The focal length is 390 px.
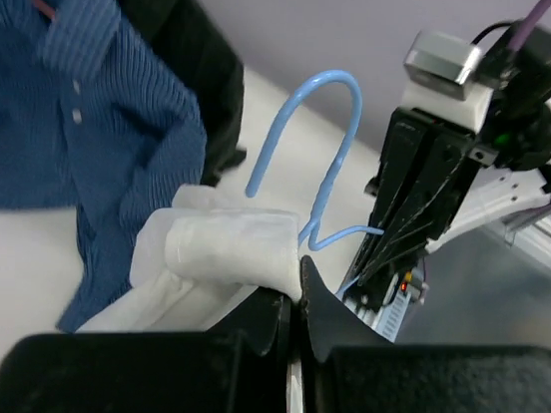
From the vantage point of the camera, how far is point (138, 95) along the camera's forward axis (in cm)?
43.7

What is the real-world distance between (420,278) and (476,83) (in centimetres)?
58.5

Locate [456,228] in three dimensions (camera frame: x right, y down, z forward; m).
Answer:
(0.281, 0.035, 0.590)

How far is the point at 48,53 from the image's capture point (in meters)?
0.39

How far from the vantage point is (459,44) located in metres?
0.23

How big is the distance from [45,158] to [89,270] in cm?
20.7

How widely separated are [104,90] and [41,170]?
276 millimetres

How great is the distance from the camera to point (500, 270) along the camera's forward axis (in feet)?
2.70

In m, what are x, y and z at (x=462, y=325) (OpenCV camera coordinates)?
(0.362, 0.231, 0.730)

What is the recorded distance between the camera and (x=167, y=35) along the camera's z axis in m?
0.46

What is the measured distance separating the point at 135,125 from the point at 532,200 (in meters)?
0.58

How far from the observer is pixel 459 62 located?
0.743 ft

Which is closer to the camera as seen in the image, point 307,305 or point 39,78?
point 307,305

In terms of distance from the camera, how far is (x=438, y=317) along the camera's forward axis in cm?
72.6

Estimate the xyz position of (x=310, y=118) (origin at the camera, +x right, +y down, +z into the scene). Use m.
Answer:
(0.082, -0.203, 0.900)

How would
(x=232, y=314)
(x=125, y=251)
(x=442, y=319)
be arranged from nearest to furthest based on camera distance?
(x=232, y=314) → (x=125, y=251) → (x=442, y=319)

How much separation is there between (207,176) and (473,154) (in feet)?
1.59

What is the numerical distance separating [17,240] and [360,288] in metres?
0.56

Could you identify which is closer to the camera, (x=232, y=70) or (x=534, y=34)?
(x=534, y=34)

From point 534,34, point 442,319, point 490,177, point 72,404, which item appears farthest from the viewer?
point 442,319

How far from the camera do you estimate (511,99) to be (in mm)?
288

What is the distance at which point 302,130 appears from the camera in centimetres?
87.5
